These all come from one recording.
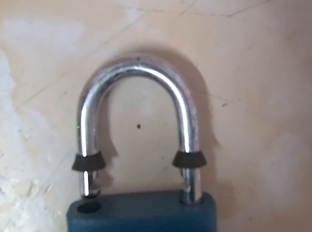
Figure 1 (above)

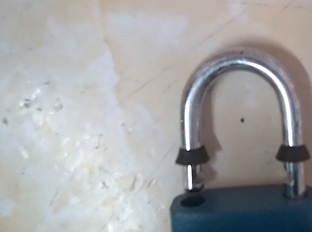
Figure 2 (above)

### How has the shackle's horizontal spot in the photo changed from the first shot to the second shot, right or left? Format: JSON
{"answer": "right"}

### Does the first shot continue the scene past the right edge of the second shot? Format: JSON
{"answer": "yes"}

